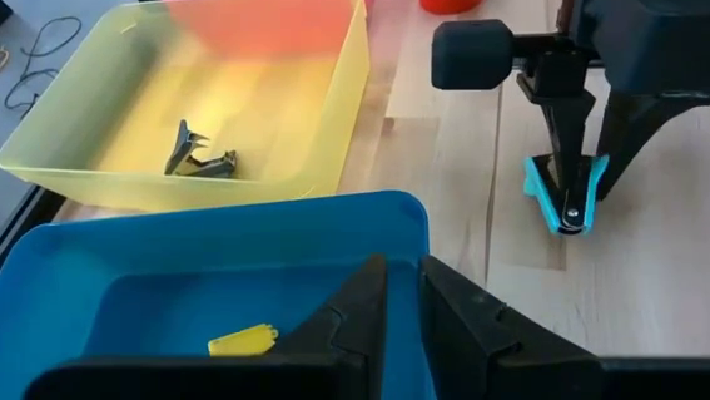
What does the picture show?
Black robot grippers work over a wooden table with a yellow bin, a blue bin and a few small items.
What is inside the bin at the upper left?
It is a dark staple remover.
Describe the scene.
Two open bins, one pale yellow and one blue, sit on a light wooden surface. The yellow bin holds a dark staple remover, and the blue one holds a small yellow object. At the right, a black robot gripper is at a bright blue and black staple remover, while another pair of black gripper fingers reaches in from the bottom edge.
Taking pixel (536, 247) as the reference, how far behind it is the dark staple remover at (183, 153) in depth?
Close to 2.9 inches.
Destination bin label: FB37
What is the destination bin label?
It is FB37.
